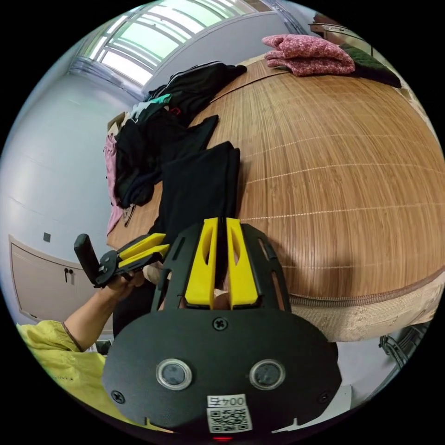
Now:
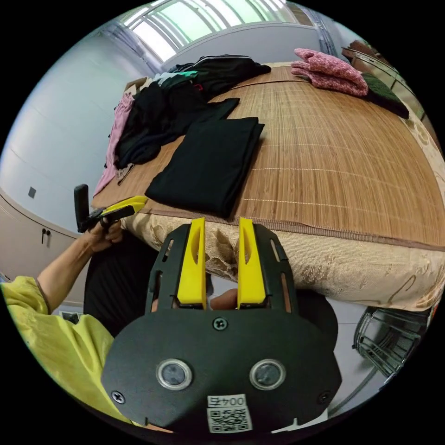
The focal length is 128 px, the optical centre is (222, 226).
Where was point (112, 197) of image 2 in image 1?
[123, 237]
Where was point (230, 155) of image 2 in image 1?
[211, 209]
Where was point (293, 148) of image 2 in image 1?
[283, 180]
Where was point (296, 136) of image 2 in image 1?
[286, 160]
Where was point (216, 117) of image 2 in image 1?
[197, 146]
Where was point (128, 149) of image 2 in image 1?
[126, 191]
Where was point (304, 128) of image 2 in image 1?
[295, 143]
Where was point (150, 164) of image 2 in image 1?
[147, 207]
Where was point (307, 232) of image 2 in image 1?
[298, 302]
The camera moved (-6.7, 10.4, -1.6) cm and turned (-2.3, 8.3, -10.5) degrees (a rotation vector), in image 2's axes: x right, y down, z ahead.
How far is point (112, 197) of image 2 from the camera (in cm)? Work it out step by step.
In image 1: (123, 237)
Lens distortion: too large to triangulate
Depth ~ 59.6 cm
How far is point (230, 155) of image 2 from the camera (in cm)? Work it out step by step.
In image 1: (211, 209)
Lens distortion: too large to triangulate
Depth ~ 25.8 cm
